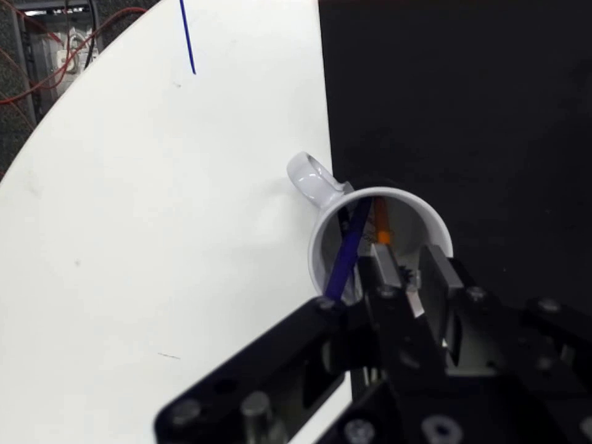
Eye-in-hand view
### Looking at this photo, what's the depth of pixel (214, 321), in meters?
0.381 m

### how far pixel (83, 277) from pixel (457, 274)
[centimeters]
34.4 cm

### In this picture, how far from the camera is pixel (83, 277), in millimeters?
384 mm

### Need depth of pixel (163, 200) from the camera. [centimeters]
36.4 cm

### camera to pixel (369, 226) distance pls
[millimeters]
341 mm

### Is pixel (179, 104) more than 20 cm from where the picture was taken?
yes

